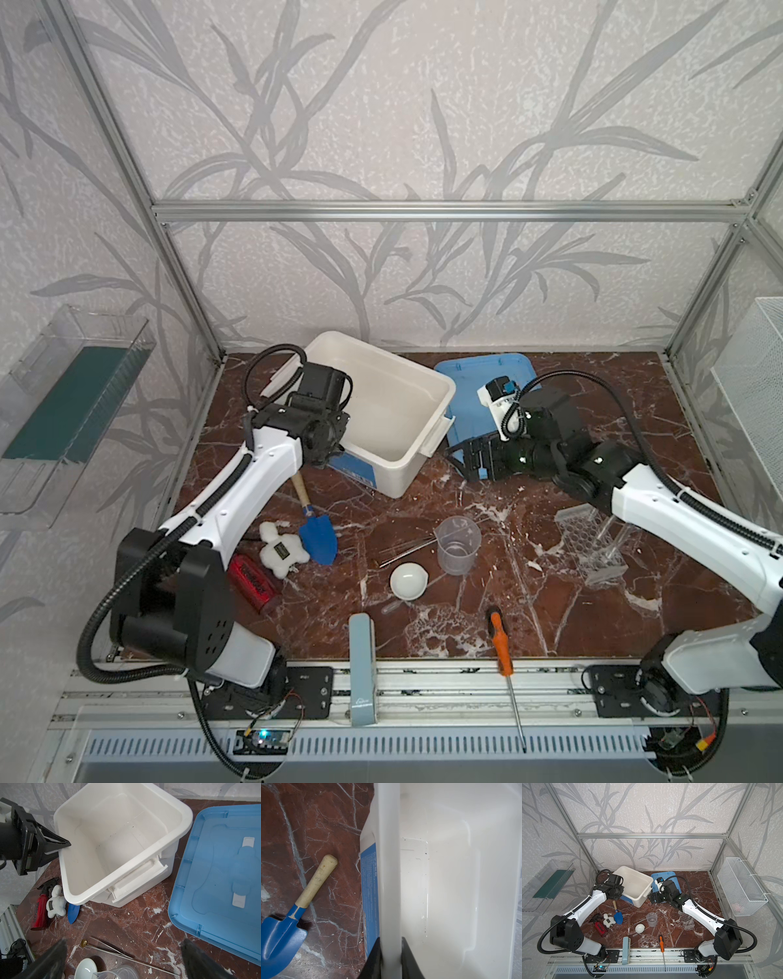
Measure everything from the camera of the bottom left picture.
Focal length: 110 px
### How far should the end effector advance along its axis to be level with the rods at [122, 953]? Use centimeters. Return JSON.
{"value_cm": 11.5}

